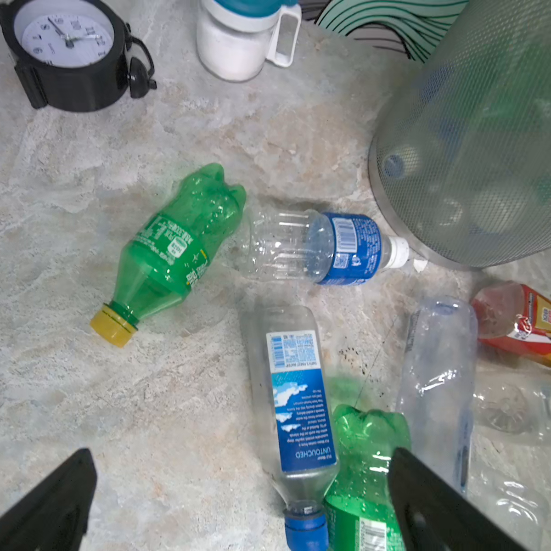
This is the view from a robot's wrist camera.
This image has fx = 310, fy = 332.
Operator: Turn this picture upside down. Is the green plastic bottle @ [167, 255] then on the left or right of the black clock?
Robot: left
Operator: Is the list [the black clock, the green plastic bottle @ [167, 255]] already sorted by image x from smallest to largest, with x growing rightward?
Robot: yes
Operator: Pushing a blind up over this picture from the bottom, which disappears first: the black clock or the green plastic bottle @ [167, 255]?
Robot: the green plastic bottle
